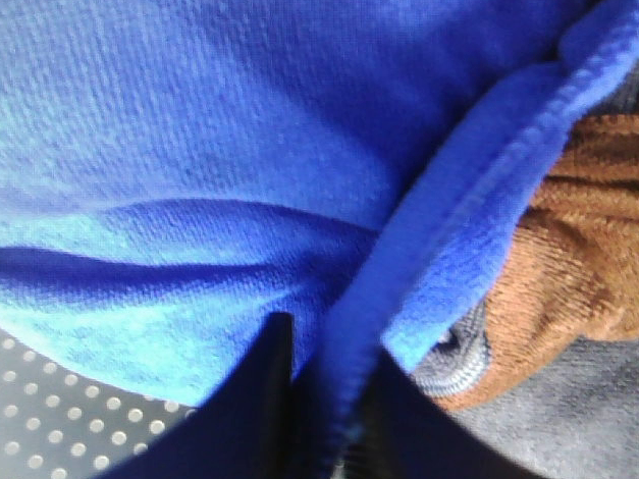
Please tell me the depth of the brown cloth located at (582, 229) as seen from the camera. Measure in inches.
about 5.2 in

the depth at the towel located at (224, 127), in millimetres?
about 91 mm

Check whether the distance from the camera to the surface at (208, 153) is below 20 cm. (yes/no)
yes

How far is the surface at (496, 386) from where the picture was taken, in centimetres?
about 15.8 cm

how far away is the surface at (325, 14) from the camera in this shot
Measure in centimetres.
about 8.5 cm

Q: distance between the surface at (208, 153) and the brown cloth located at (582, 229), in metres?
about 0.098 m

